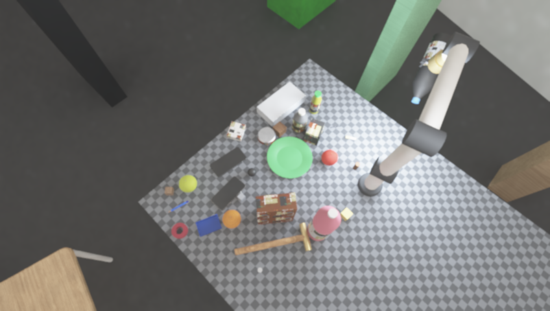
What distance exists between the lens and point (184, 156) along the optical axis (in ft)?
7.21

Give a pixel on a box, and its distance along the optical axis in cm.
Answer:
(275,208), 107.5 cm

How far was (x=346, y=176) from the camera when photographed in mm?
1355

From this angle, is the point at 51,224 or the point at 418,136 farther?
the point at 51,224

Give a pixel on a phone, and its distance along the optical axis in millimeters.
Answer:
(228, 193), 1296 millimeters

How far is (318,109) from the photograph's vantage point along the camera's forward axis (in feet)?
4.92

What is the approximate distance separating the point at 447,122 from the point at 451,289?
1.62 m

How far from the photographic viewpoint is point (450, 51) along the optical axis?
1.03m

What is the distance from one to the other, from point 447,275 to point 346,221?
447 mm

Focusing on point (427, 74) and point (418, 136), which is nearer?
point (418, 136)

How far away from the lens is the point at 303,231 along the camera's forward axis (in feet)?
4.01

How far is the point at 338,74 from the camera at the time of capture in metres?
2.56

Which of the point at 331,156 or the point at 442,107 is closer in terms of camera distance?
the point at 442,107

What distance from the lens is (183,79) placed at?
2.48 m

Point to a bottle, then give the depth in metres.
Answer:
(299,121), 1.339 metres

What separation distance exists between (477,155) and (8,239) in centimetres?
333.5

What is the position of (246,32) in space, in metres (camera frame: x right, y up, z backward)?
(-0.265, 1.135, -2.726)

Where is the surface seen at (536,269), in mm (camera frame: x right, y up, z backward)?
(1068, -468, -1214)

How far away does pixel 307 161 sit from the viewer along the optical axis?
1367mm

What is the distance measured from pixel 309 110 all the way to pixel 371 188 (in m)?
0.49
